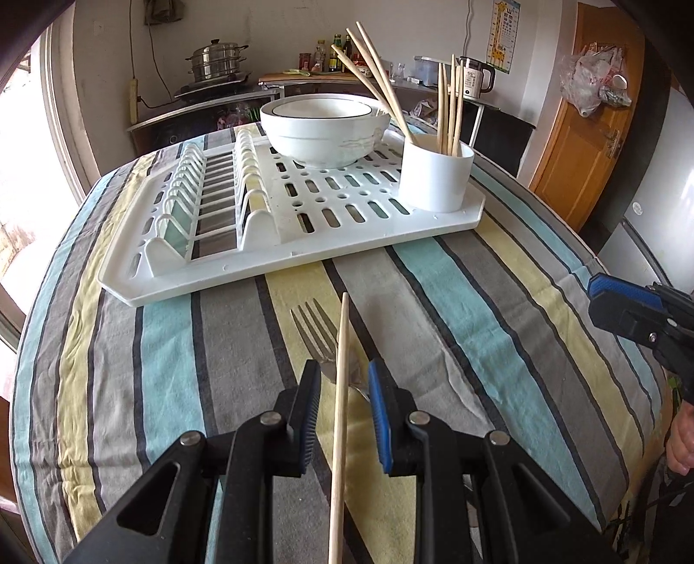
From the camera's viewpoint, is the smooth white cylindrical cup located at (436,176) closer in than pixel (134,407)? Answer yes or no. no
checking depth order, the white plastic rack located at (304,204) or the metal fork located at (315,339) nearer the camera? the metal fork
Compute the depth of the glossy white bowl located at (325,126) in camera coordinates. 217 millimeters
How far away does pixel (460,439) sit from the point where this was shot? 69 millimeters
